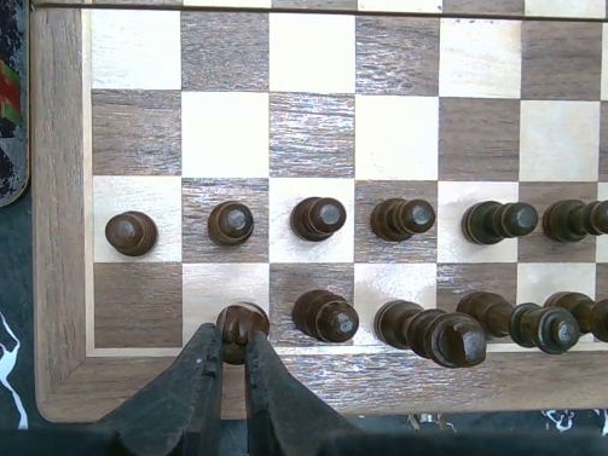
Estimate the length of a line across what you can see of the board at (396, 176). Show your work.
Real span ≈ 14.1 cm
Edge pixels: (394, 16), (401, 412)
Span in the image = √((401 − 394)² + (412 − 16)²) = 396 px
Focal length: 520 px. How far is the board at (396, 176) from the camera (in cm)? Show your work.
Distance from the camera = focal length × real span ÷ span in the image = 520 × 14.1 ÷ 396 = 18.5 cm
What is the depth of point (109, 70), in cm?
17.8
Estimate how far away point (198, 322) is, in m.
0.184
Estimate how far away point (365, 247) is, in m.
0.186
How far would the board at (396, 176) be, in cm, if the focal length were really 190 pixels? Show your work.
Distance from the camera = focal length × real span ÷ span in the image = 190 × 14.1 ÷ 396 = 6.8 cm
